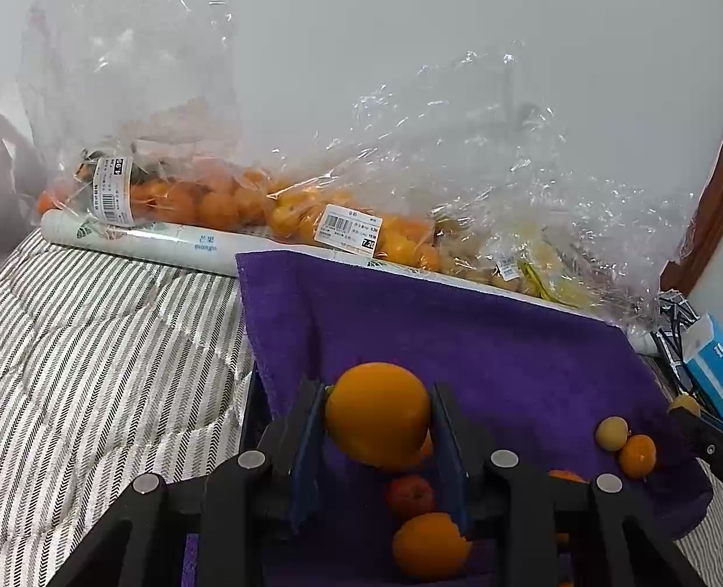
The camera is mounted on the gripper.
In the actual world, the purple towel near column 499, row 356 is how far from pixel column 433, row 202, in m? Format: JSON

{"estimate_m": 0.162}

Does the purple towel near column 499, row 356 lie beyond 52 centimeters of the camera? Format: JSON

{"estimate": false}

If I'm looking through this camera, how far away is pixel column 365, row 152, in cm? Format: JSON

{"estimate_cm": 31.0}

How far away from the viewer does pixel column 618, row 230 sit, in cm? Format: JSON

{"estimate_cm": 31.5}

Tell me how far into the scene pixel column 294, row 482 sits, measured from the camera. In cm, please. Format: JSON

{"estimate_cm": 7.3}

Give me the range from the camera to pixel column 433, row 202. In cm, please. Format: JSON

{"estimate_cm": 33.9}

